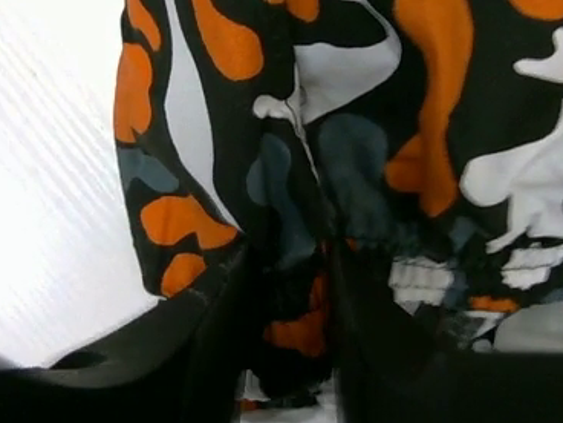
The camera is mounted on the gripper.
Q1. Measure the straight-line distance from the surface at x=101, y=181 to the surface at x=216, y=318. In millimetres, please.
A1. It's about 124 mm.

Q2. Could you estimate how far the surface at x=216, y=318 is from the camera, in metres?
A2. The depth is 0.101 m.

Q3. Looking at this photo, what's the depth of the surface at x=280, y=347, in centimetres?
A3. That's 14.8 cm.

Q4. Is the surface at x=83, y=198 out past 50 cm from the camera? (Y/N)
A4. N

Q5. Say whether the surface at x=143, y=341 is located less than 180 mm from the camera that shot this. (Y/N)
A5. Y

